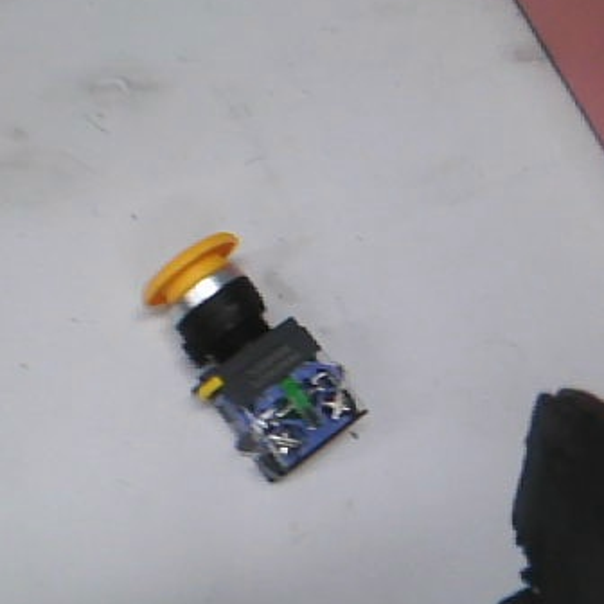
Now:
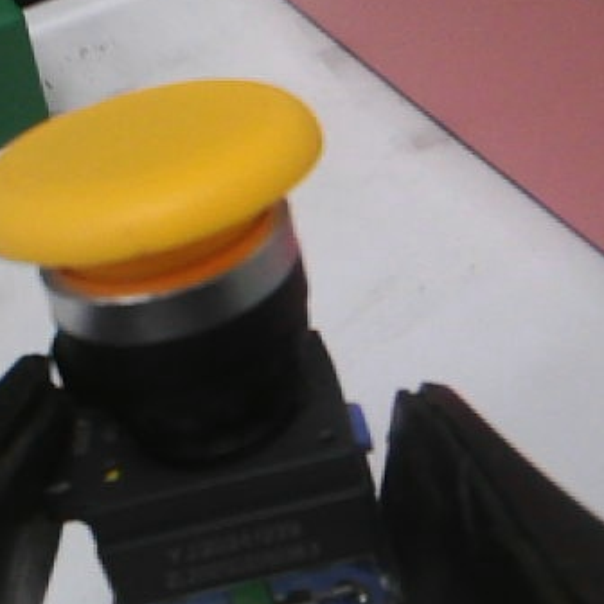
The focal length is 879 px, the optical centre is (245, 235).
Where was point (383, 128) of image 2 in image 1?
[494, 35]
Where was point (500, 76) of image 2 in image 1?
[601, 27]
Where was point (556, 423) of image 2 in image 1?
[542, 299]
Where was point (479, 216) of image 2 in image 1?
[544, 131]
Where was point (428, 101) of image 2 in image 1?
[538, 24]
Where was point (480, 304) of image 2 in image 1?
[520, 199]
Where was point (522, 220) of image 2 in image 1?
[576, 144]
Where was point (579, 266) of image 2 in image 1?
out of view
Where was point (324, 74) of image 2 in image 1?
out of view
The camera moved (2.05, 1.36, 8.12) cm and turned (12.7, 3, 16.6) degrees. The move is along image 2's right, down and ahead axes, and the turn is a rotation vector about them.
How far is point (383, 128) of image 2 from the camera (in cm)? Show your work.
Match in image 1: (494, 35)
Lens distortion: small
Corrected for the turn = (494, 35) rotated by (-12.7, -3, -16.6) degrees = (401, 179)
Shift in y = 179 - 128 = 51 px
Pixels from centre = 179 - 235 = -56 px
Depth = (focal length × move down - pixels from centre × move ahead) / shift = (879 × 1.36 - (-56) × 8.12) / 51 = (1195.44 - (-454.72)) / 51 = 1650.16 / 51 = 32.4 cm
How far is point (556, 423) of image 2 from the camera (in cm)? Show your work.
Match in image 1: (542, 299)
Lens distortion: small
Corrected for the turn = (542, 299) rotated by (-12.7, -3, -16.6) degrees = (534, 412)
Shift in x = 534 - 556 = -22 px
Pixels from centre = 534 - 245 = 289 px
Depth = (focal length × move right - pixels from centre × move ahead) / shift = (879 × 2.05 - 289 × 8.12) / (-22) = (1801.95 - 2346.68) / (-22) = -544.73 / (-22) = 24.8 cm
